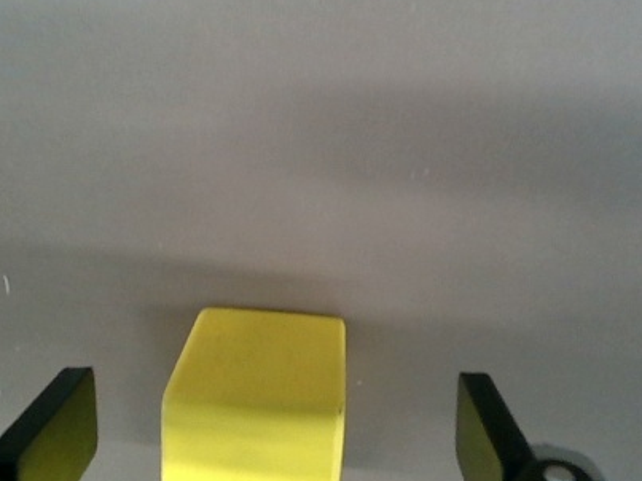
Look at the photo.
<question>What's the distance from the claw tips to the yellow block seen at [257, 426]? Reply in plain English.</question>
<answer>Measured at the fingertips, my distance to the yellow block seen at [257, 426] is 1.1 centimeters.</answer>
